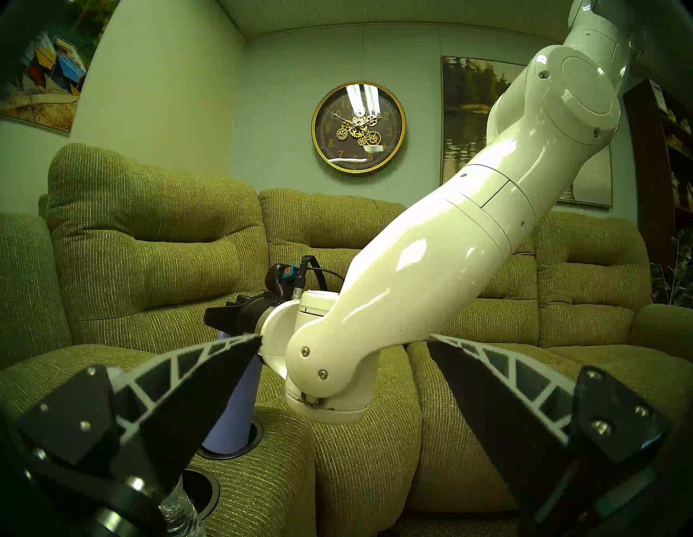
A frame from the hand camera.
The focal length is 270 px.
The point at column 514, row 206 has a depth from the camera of one hundred ninety-four millimetres.
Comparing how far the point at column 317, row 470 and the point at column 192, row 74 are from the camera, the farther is the point at column 192, row 74.
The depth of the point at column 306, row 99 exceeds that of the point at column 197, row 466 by one thousand three hundred ninety-two millimetres.
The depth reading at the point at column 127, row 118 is nine hundred sixty-one millimetres.
